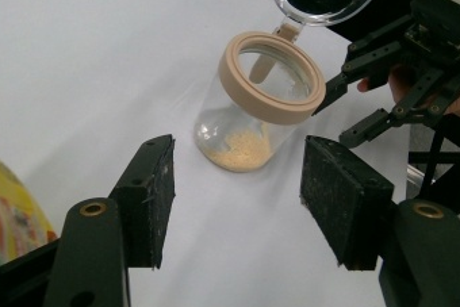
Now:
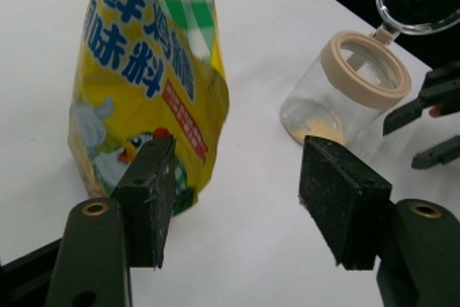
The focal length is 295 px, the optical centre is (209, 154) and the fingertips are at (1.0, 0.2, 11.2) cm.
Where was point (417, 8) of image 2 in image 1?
out of view
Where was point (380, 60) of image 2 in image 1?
[290, 59]
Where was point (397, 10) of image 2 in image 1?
out of view
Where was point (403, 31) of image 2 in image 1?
[308, 24]
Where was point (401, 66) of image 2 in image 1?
[312, 67]
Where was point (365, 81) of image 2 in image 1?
[273, 97]
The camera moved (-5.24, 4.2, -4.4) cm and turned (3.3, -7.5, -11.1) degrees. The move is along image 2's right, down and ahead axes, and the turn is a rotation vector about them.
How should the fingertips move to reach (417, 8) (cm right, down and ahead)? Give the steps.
Same point in image 1: out of view, so can't triangulate
Depth ≈ 25.7 cm
Right of the camera ≈ 18.3 cm
Down from the camera ≈ -12.9 cm
Offset = (right, down, depth) − fingertips = (18.3, -12.9, 25.7) − (1.0, 0.2, 11.2) = (17.3, -13.1, 14.5) cm
Would the fingertips close on that exact spot? no
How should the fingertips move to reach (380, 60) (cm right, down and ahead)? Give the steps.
Same point in image 1: (290, 59)
Lens distortion: small
With the camera's turn undone = (290, 59) rotated by (-3.3, 7.5, 11.1) degrees = (348, 95)
Parallax in y = 95 − 60 = 35 px
Pixels from centre = 95 − 154 = -59 px
Depth = (focal length × move down − pixels from centre × move ahead) / parallax = (295 × 4.2 − (-59) × (-4.4)) / 35 = (1239 − 259.6) / 35 = 979.4 / 35 = 28.0 cm
Right of the camera ≈ 16.4 cm
Down from the camera ≈ -9.1 cm
Offset = (right, down, depth) − fingertips = (16.4, -9.1, 28.0) − (1.0, 0.2, 11.2) = (15.4, -9.3, 16.8) cm
Would the fingertips close on that exact spot? no
